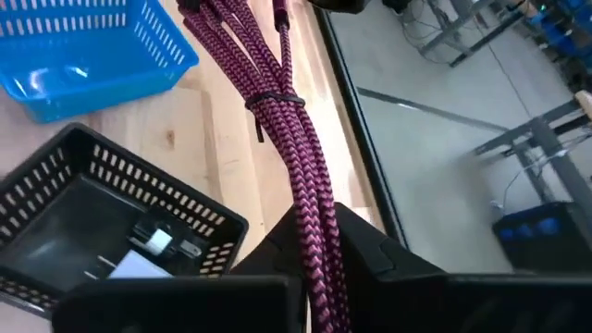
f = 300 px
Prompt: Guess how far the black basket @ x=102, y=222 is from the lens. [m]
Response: I'd estimate 0.244 meters.

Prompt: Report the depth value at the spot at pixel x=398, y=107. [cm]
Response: That's 238.6 centimeters.

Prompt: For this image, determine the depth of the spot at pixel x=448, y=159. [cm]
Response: Roughly 242.9 centimeters from the viewpoint.

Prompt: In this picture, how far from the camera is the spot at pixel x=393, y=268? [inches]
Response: The depth is 2.4 inches.

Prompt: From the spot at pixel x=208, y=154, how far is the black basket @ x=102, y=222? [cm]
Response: It's about 12.0 centimeters.

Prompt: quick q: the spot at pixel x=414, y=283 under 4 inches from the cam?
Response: Yes

